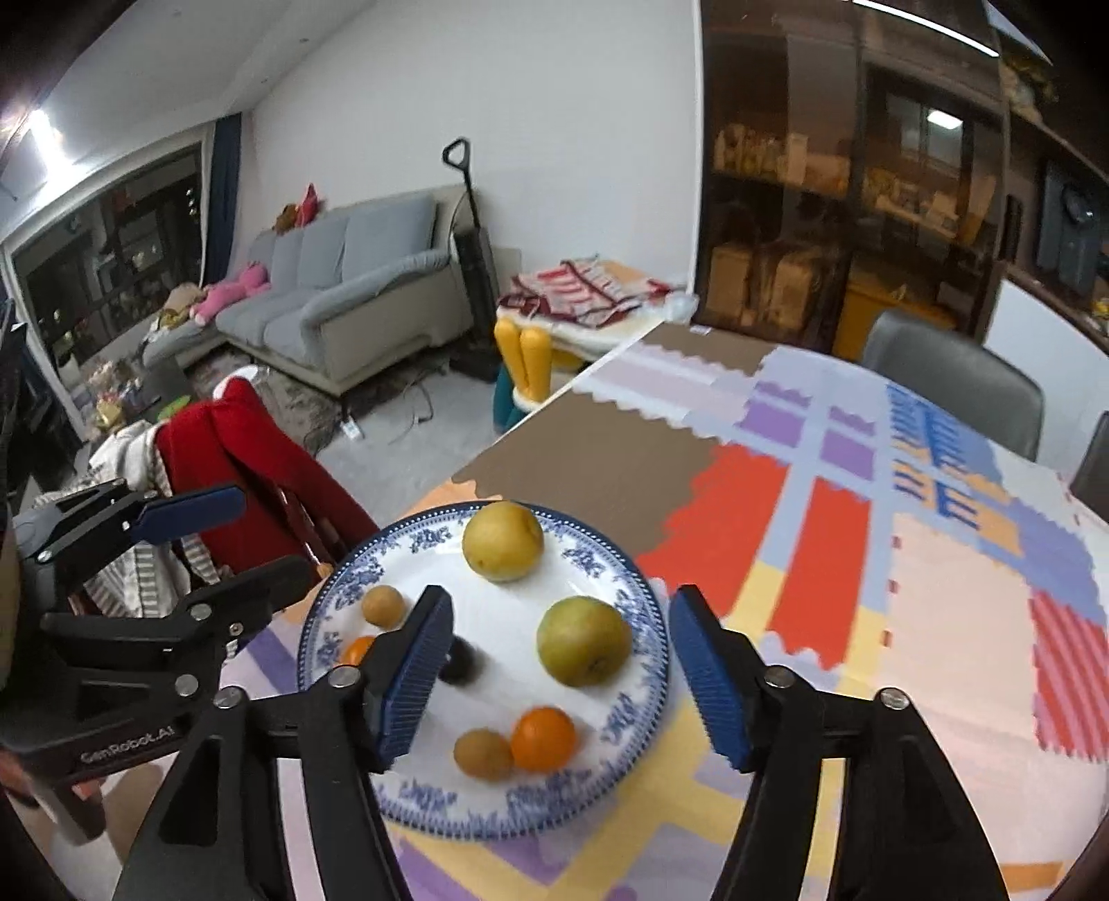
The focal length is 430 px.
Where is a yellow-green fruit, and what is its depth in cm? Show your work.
Position in the image: (502, 539)
Edges: (480, 574), (525, 507)
Apparent span = sqrt((525 - 480)**2 + (574 - 507)**2) = 81 px
Real span ~ 4.9 cm
Distance from the camera = focal length * real span / apparent span = 430 * 4.9 / 81 = 26.0 cm
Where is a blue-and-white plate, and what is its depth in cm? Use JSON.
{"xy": [425, 793], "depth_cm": 16.0}
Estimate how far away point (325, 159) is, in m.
1.998
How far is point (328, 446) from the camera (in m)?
1.628
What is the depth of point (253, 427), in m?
0.359
